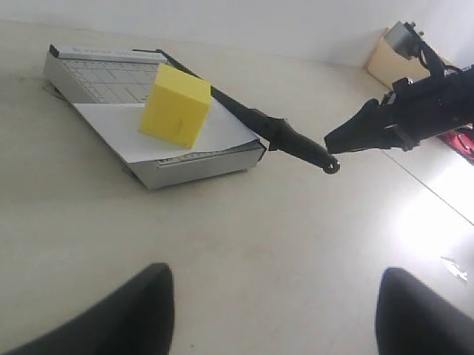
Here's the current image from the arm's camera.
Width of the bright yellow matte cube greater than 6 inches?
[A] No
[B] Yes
[A]
